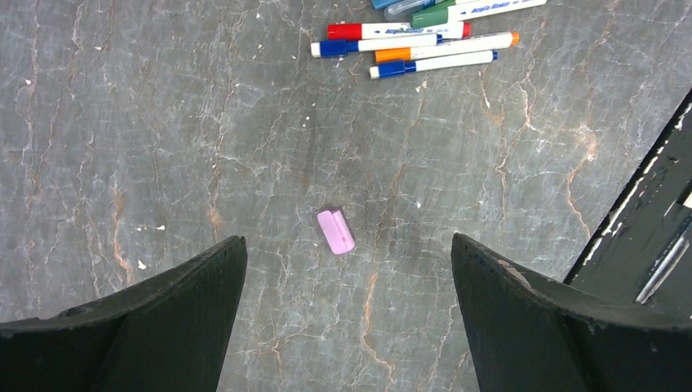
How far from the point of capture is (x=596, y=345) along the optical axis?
0.06 m

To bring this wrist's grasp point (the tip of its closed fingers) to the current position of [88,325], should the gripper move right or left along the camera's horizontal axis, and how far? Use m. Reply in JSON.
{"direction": "left", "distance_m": 0.044}

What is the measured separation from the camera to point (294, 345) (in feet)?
1.20

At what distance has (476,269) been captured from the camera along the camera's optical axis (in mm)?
116

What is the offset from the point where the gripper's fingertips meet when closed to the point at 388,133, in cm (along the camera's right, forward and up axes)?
(3.6, 17.7, 7.7)

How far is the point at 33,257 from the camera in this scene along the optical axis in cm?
36.5

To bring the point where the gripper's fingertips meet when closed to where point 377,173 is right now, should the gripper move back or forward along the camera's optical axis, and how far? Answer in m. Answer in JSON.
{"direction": "forward", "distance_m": 0.183}

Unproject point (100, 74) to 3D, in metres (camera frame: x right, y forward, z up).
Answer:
(-0.237, 0.331, 0.116)

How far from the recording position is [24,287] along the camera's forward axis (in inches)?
14.62

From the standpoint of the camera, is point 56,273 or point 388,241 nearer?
point 388,241

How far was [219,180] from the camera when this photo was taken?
341 mm

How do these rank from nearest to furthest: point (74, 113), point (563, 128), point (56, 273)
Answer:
point (563, 128) < point (74, 113) < point (56, 273)

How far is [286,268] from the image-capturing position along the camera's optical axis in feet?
1.16

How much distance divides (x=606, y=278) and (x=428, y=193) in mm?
191

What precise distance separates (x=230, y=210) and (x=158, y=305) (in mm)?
275

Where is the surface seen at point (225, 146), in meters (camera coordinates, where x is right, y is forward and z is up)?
(-0.120, 0.336, 0.048)

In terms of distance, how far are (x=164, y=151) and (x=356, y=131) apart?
18.6 cm

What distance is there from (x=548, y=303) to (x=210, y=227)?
0.33 meters

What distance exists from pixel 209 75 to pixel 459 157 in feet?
0.80

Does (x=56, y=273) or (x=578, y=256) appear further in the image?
(x=56, y=273)

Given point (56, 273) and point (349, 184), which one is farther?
point (56, 273)

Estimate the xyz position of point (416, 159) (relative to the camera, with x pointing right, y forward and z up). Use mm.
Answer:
(60, 328, 35)

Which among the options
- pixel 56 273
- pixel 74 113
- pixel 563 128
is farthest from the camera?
pixel 56 273

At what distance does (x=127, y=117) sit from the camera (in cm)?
33.6

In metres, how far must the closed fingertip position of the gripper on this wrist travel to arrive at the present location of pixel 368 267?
0.21

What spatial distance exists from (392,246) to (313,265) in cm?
8.0

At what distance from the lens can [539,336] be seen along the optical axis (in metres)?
0.08
